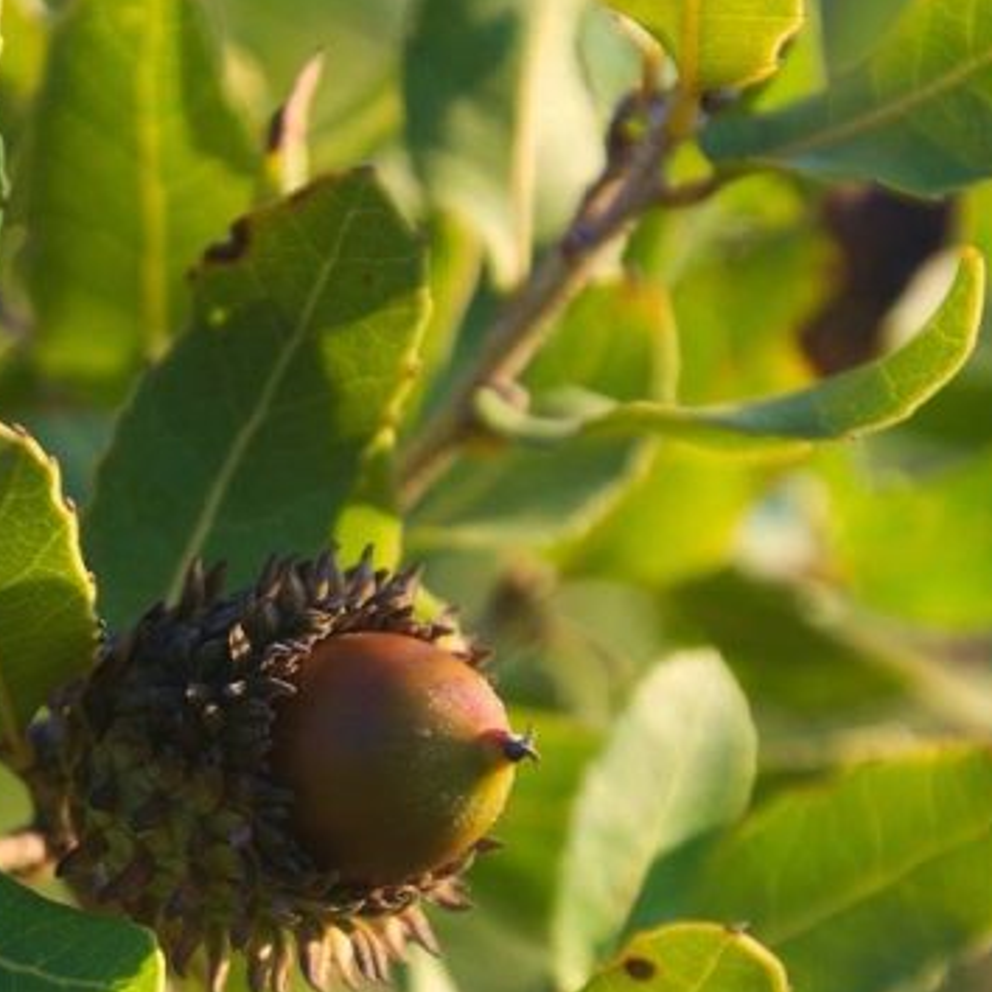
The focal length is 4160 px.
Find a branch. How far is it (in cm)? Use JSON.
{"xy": [559, 276], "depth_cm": 31.3}
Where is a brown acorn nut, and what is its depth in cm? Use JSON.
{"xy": [393, 755], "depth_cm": 27.7}
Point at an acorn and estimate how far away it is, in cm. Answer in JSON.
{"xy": [281, 772], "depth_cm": 28.2}
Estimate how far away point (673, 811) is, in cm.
31.7
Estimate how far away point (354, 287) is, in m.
0.295
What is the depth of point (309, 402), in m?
0.299
